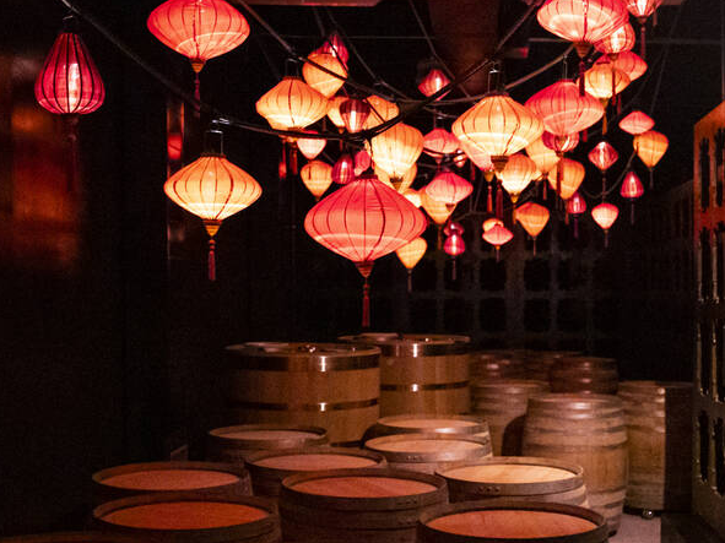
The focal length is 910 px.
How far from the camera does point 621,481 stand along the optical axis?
4.96m

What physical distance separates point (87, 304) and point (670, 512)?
3.67 meters

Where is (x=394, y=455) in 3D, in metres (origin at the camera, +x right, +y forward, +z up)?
(0.12, 3.46, -0.71)

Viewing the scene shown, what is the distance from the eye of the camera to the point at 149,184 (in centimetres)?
476

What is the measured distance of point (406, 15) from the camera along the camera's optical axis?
7.74m

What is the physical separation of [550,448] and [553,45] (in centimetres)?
577

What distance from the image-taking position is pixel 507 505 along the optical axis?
2.64m

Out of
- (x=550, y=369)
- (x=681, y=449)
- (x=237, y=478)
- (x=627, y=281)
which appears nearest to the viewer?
(x=237, y=478)

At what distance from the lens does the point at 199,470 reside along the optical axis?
10.1 feet

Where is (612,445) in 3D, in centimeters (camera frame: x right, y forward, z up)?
(138, 487, -96)

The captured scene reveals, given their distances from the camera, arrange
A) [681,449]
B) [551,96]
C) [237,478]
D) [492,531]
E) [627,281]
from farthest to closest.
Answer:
[627,281] > [681,449] > [551,96] > [237,478] > [492,531]

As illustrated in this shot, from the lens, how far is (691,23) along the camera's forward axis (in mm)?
8193

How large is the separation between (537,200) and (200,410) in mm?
5637

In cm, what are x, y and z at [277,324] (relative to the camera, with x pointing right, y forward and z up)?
(-75, 822, -48)

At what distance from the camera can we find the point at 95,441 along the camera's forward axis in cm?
428

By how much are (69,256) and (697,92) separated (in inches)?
322

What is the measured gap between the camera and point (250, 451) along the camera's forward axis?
12.3 feet

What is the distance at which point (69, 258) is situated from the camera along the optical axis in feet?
13.5

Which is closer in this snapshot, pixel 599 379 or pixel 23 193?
pixel 23 193

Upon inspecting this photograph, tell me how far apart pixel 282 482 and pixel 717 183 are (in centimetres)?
321

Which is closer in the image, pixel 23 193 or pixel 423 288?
pixel 23 193

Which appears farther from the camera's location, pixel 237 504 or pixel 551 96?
pixel 551 96

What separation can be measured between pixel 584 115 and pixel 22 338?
9.31 feet
